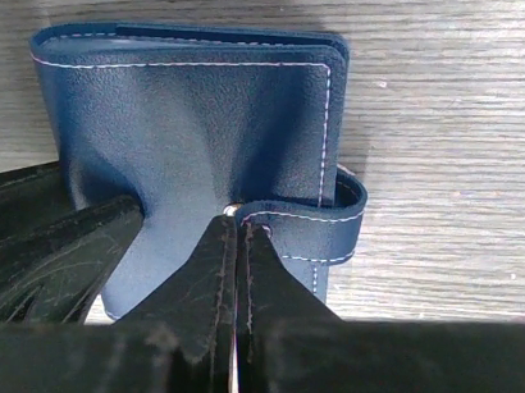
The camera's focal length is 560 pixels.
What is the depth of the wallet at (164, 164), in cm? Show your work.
Real span ≈ 7.6 cm
Edge pixels: (63, 173), (338, 149)
Apparent span = √((338 - 63)² + (173 - 149)²) = 276 px
Depth = focal length · real span / apparent span = 560 · 7.6 / 276 = 15.4 cm
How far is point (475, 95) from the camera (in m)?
0.14
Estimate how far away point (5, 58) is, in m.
0.15
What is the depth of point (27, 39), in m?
0.15
